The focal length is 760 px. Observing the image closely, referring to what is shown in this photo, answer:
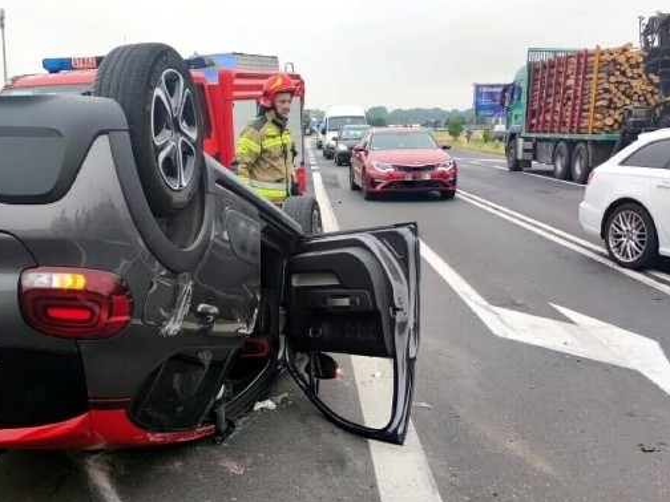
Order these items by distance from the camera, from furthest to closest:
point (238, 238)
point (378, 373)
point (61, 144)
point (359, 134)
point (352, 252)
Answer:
point (359, 134) → point (378, 373) → point (352, 252) → point (238, 238) → point (61, 144)

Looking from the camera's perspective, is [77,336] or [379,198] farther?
[379,198]

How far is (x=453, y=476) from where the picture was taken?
345 cm

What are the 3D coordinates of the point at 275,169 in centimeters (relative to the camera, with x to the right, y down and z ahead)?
(-47, -64, 596)

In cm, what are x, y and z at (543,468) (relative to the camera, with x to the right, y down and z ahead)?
(93, 98, 355)

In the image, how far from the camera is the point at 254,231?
11.1ft

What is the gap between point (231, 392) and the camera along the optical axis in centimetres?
373

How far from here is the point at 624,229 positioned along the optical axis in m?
8.32

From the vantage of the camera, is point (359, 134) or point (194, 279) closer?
point (194, 279)

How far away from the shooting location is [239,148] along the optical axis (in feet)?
19.2

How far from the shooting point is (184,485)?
3.28 meters

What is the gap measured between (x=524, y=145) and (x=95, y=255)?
21870 mm

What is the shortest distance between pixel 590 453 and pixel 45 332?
8.66 ft

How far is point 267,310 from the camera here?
392cm

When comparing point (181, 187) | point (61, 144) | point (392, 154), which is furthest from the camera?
point (392, 154)

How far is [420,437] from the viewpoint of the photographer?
3.87m

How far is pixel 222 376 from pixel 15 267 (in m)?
1.18

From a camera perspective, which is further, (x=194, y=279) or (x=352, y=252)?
(x=352, y=252)

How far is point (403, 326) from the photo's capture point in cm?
373

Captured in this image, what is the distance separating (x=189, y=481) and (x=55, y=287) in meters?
1.45

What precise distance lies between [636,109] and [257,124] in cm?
1376

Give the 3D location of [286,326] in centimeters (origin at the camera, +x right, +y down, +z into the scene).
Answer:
(-26, 40, 406)

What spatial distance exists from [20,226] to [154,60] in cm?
77
